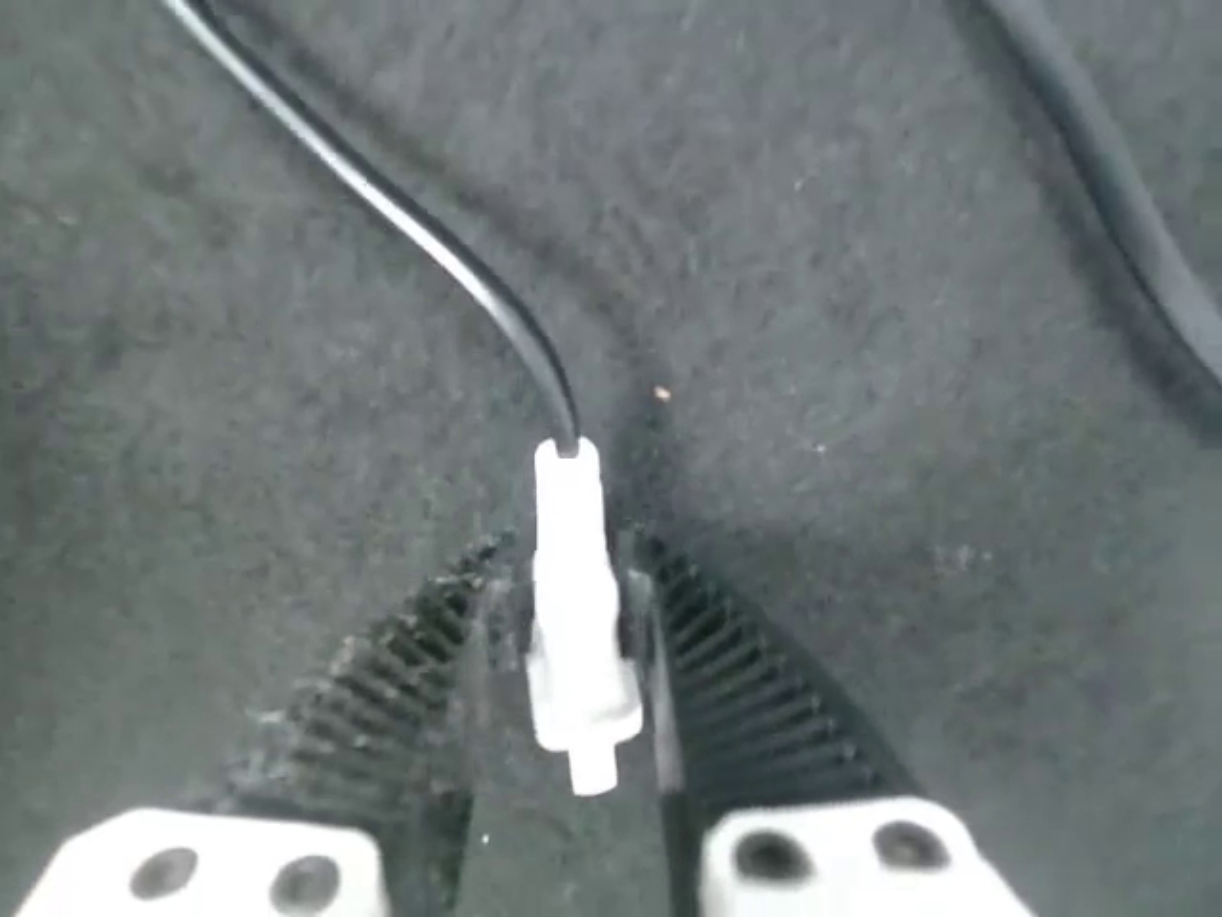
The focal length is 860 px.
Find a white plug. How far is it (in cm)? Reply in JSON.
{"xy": [583, 686], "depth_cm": 11.9}
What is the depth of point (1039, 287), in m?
0.118
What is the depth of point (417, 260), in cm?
11.6
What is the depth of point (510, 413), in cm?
12.3
